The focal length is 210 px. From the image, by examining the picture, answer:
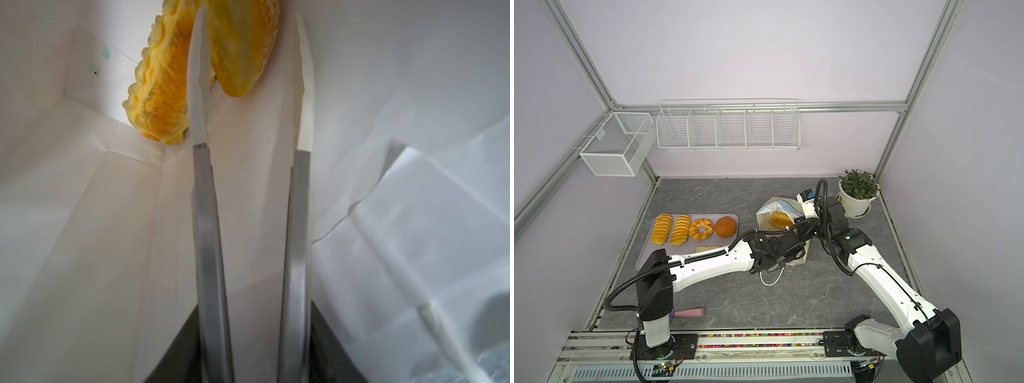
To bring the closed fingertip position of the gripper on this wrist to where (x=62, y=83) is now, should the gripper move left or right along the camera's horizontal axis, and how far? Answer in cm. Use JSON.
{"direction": "left", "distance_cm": 17.2}

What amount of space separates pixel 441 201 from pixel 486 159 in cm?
1.5

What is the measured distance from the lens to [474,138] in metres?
0.063

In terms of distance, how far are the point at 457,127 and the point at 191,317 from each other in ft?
0.335

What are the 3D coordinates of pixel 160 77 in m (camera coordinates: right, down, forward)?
(-0.079, -0.088, 0.175)

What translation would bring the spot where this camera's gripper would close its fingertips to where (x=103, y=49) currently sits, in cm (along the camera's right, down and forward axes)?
(-13.2, -16.7, 9.2)

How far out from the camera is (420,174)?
2.76 inches

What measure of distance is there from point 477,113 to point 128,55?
0.796 feet

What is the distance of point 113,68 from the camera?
0.651 ft

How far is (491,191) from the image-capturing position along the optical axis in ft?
0.205

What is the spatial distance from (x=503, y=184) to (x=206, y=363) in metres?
0.097

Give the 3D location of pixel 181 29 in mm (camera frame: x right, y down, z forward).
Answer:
(-53, -110, 154)

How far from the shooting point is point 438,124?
0.068 m

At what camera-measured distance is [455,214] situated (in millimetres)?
67

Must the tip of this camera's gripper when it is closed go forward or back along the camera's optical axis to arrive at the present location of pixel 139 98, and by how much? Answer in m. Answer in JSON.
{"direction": "forward", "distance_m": 0.102}

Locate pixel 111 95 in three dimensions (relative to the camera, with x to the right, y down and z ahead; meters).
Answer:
(-0.155, -0.098, 0.229)

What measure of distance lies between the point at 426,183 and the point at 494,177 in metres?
0.015

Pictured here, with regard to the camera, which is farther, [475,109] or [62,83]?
[62,83]

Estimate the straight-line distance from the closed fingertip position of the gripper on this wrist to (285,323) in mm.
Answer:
29

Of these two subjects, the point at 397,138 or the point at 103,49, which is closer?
the point at 397,138

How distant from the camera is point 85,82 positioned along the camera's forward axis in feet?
0.651

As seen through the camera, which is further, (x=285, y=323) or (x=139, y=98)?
(x=139, y=98)

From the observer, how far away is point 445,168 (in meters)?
0.067

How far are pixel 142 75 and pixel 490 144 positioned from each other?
231 millimetres

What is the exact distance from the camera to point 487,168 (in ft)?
0.205
